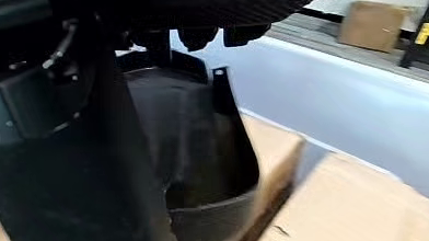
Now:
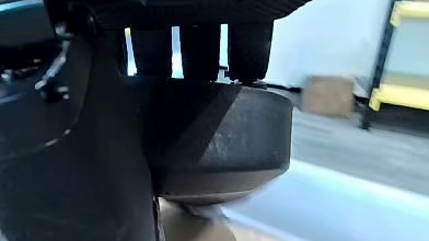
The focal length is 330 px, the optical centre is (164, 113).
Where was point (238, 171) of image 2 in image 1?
moved
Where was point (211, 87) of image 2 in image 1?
moved
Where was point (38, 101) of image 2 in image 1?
on the gripper
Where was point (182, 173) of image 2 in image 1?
moved
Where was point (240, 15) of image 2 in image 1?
on the gripper
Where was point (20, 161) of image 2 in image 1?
on the gripper
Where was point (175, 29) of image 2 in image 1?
on the gripper
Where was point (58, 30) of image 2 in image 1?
on the gripper
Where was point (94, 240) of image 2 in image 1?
on the gripper
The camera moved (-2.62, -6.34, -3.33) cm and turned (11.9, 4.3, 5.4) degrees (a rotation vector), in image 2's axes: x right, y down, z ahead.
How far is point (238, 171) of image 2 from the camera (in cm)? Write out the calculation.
In image 1: it moved, so can't triangulate
Depth ≈ 9.0 cm
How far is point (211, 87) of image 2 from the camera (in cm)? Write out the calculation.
In image 1: it moved, so can't triangulate
Depth ≈ 9.7 cm
